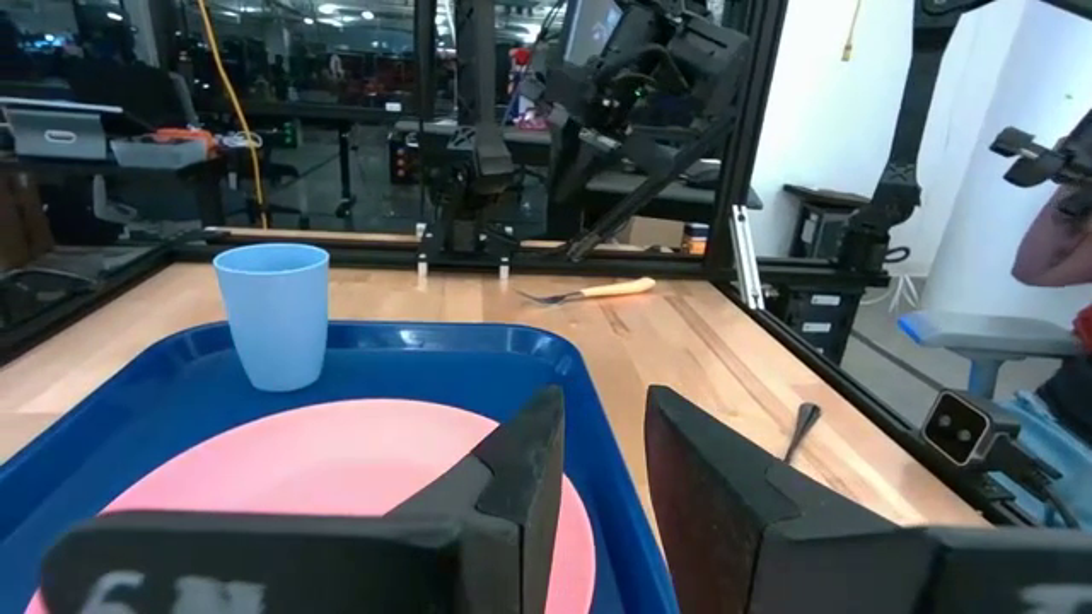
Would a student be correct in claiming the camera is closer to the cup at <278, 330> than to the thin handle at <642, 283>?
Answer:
Yes
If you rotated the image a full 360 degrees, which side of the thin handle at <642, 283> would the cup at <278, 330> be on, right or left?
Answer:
Left
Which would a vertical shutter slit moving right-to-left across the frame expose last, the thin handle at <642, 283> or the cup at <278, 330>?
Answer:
The cup
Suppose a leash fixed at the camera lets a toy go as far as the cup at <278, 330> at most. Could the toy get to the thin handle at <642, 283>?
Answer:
No
